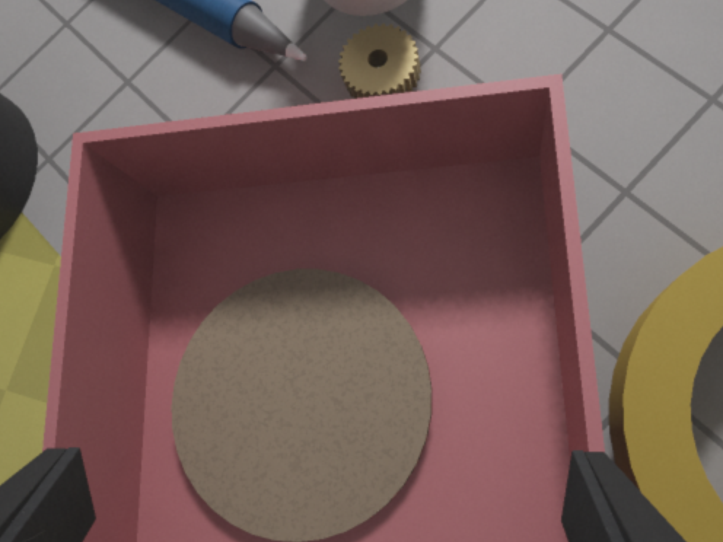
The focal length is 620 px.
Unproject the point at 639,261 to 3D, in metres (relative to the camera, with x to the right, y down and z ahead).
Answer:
(0.091, -0.003, 0.198)

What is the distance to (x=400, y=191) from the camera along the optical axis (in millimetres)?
219

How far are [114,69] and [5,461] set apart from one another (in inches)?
6.22

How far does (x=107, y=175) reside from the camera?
0.210m

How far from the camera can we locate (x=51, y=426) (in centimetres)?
17.5

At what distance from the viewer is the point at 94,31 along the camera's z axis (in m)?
0.272

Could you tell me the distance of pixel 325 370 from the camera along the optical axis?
204 mm

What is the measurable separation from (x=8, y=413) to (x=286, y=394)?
0.109 meters

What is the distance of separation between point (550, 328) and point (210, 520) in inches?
5.01

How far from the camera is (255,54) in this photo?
0.251 metres

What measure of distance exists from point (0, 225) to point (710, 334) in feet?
0.831

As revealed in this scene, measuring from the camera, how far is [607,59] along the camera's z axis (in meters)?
0.219

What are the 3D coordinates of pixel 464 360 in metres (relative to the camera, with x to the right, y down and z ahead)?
(0.033, 0.029, 0.199)

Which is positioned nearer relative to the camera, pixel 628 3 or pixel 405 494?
pixel 405 494

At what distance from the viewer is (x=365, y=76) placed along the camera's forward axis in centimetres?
22.7
